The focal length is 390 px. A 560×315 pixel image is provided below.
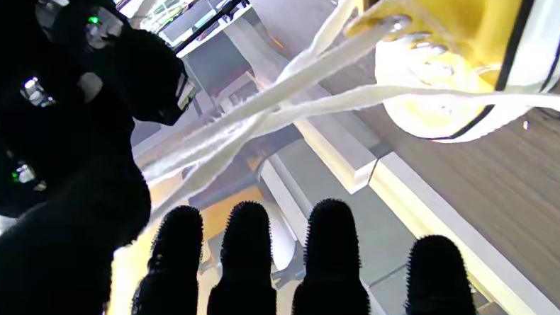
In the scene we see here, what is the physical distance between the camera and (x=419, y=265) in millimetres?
111

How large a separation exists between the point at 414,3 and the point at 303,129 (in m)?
0.575

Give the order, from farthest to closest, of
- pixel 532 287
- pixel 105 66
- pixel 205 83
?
pixel 205 83 → pixel 532 287 → pixel 105 66

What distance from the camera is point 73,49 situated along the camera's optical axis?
0.104 m

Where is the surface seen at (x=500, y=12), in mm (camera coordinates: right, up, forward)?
(68, 45, 128)

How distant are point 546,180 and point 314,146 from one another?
16.76 inches

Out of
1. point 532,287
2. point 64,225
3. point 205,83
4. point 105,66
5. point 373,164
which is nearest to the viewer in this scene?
point 64,225

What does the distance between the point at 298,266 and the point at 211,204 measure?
221 millimetres

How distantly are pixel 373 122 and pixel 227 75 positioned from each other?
1.595ft

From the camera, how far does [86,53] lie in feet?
0.335

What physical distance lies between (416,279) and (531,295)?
35.4 cm

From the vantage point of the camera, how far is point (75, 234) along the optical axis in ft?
0.211

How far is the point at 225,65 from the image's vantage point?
1.003m

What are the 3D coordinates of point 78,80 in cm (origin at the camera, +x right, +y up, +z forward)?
(-6.1, 2.3, 11.2)

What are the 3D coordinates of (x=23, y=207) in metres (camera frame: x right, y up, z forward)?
(-0.073, -0.014, 0.102)

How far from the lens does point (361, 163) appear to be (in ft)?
1.950

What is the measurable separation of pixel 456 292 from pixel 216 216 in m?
0.583

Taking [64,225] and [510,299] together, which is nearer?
[64,225]

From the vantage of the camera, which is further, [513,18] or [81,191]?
[513,18]

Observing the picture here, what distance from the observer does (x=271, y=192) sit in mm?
643

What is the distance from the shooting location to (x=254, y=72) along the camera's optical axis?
0.917m

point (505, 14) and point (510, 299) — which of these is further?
point (510, 299)

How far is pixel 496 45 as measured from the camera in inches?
5.53
